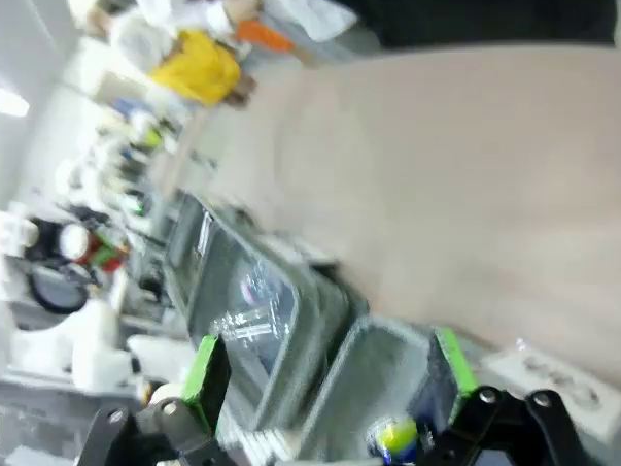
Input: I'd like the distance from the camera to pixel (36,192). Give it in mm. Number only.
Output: 4436
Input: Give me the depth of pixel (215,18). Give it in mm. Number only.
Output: 881
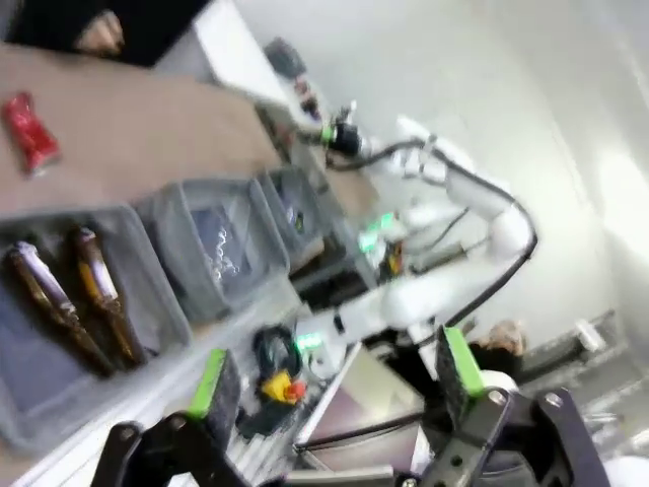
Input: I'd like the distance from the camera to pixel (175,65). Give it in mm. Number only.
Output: 1116
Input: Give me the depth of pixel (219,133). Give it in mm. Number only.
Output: 915
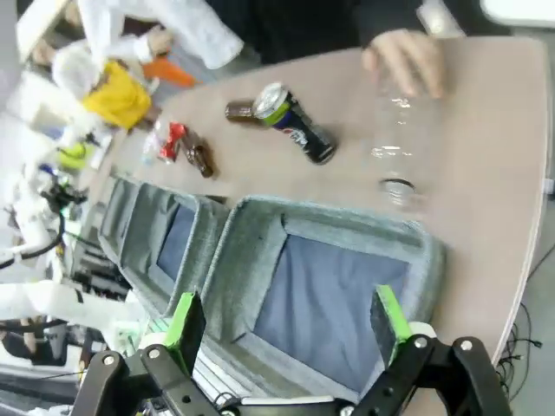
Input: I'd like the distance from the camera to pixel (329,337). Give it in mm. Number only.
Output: 367
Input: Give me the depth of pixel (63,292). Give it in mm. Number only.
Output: 787
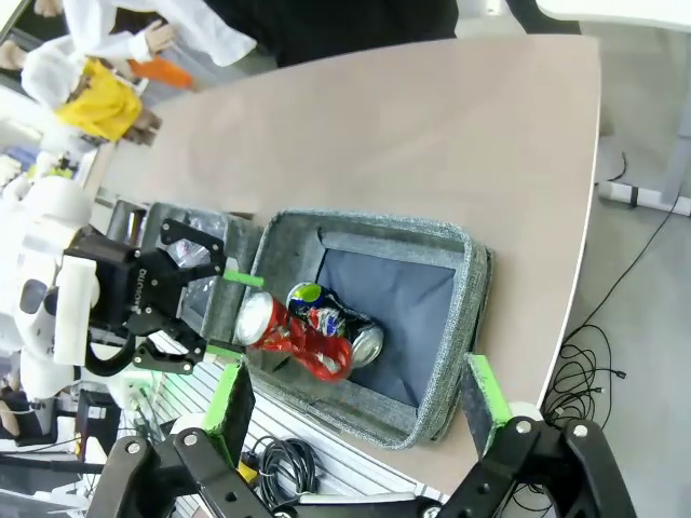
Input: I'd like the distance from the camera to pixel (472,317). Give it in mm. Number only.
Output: 365
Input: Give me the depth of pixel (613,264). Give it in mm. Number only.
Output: 1234
